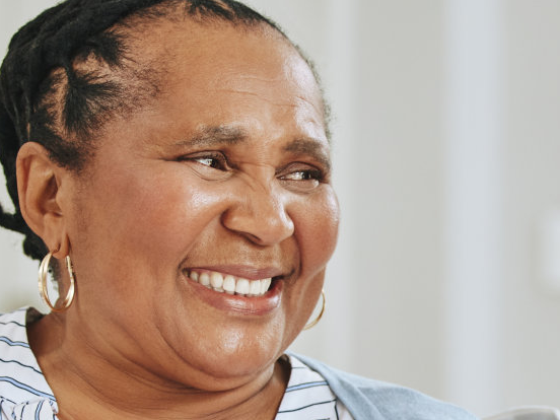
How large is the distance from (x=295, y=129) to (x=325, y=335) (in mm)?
1931

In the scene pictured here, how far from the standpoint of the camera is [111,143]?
1.26 m

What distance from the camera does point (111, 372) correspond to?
51.5 inches

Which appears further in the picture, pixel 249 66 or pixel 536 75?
pixel 536 75

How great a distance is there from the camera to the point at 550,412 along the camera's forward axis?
1.43 m

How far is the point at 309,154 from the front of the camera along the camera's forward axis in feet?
4.18

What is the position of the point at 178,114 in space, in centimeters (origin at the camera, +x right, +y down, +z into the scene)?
(-8, -8, 123)

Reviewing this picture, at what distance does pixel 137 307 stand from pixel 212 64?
0.22 meters

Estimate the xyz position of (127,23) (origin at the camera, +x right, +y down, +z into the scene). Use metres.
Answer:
(-0.13, -0.16, 1.30)

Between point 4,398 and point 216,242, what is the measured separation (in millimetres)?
241

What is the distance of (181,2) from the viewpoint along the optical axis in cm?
131

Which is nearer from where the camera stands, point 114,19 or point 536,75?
point 114,19

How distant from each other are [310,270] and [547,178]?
1479 millimetres

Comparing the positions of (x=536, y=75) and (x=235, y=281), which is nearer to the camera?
(x=235, y=281)

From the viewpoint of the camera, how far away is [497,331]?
8.84ft

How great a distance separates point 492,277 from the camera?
2.69m

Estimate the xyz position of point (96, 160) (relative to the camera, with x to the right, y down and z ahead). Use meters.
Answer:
(-0.15, -0.04, 1.27)

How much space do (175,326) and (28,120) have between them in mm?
259

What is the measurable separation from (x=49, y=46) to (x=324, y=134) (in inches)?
10.0

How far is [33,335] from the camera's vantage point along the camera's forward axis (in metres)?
1.42

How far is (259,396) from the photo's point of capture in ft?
4.44
